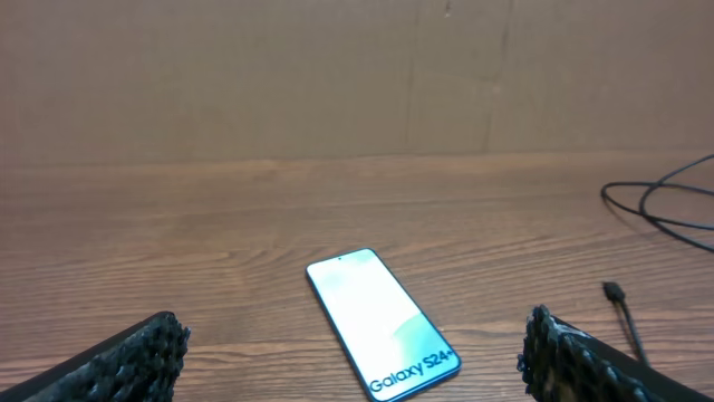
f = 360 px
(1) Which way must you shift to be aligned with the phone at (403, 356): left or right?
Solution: Right, no doubt.
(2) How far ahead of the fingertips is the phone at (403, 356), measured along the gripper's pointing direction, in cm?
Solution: Close to 12.4 cm.
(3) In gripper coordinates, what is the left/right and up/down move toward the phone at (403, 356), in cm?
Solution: Go 3.5 cm to the right and 15.4 cm down.
